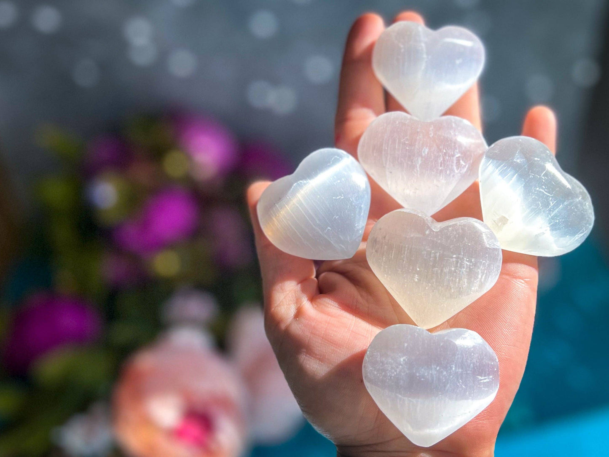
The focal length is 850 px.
Q: need width of the white selenite heart near 430,380
No need to be exact. Say it as you would aloud.
A: four centimetres
Q: How much is the distance from the white selenite heart near 430,380 to the pink flower near 263,380? No need to be exact. Say it as you would aloud.
A: fourteen centimetres
Q: Work out which of the pink flower near 263,380 and the white selenite heart near 430,380 is closer to the camera.
A: the white selenite heart
